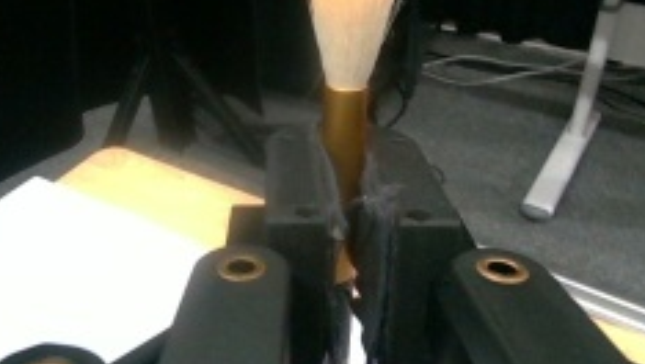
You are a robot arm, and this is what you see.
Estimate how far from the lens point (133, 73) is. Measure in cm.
roughly 151.9 cm
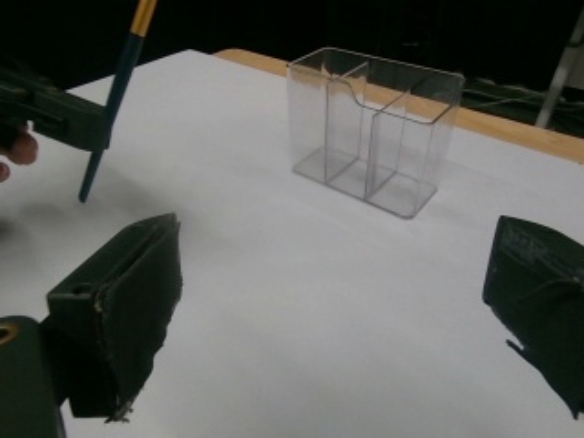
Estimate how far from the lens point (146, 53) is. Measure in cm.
roughly 131.2 cm
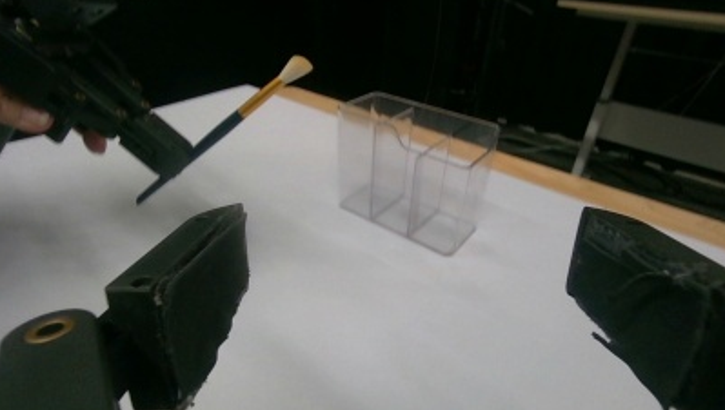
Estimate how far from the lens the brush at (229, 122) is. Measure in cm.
roughly 25.6 cm
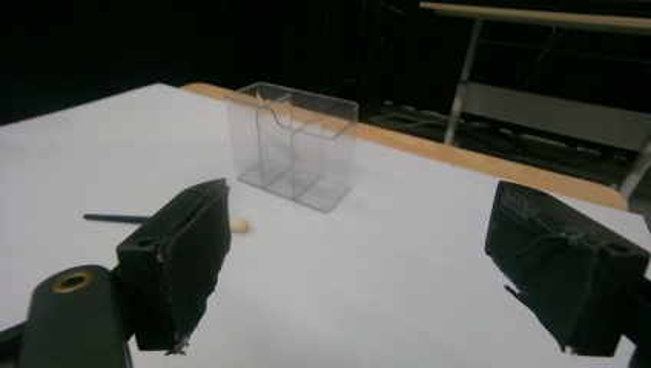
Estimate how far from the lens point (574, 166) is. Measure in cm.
roughly 168.8 cm
